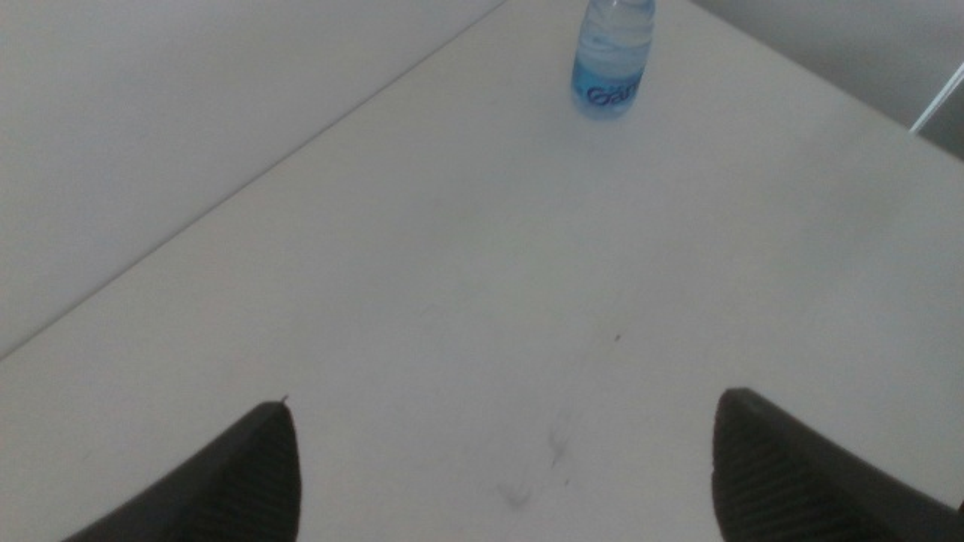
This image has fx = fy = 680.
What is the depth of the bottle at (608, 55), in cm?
60.9
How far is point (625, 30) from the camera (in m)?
0.56
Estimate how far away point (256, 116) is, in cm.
59.9
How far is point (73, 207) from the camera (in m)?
0.52
